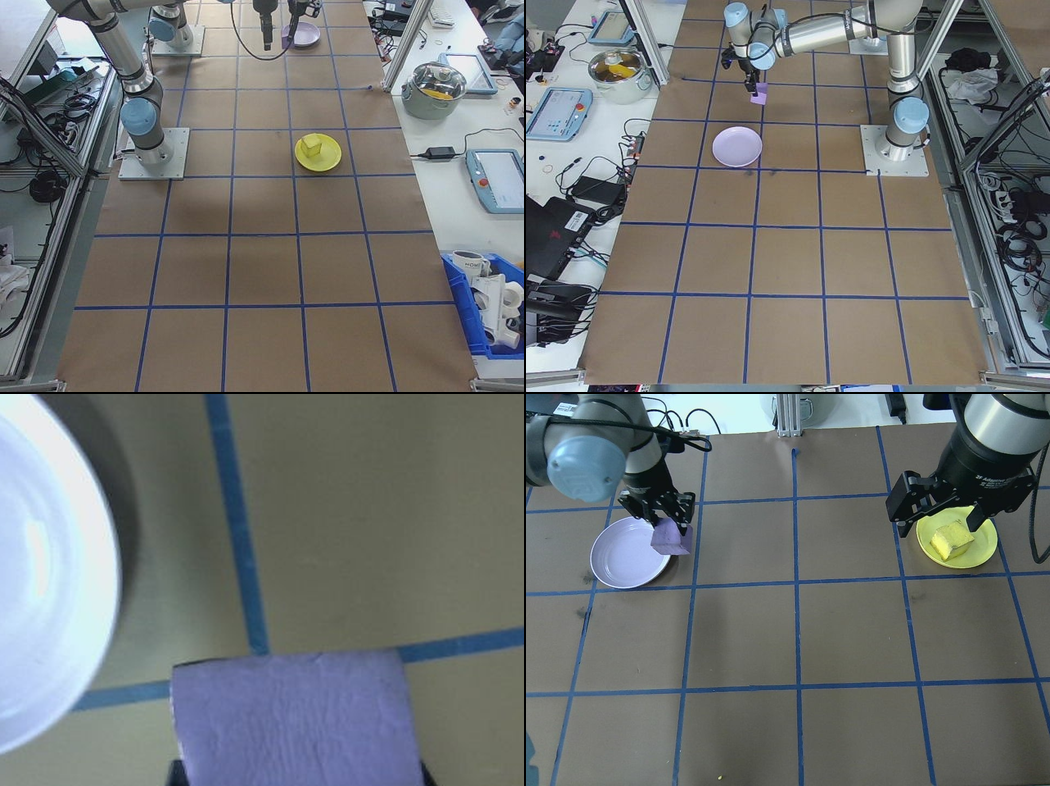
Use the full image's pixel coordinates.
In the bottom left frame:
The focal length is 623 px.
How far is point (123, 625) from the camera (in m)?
0.307
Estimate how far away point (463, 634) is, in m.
0.309
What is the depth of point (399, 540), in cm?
29.6
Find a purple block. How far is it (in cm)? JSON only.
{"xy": [298, 743], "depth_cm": 13.5}
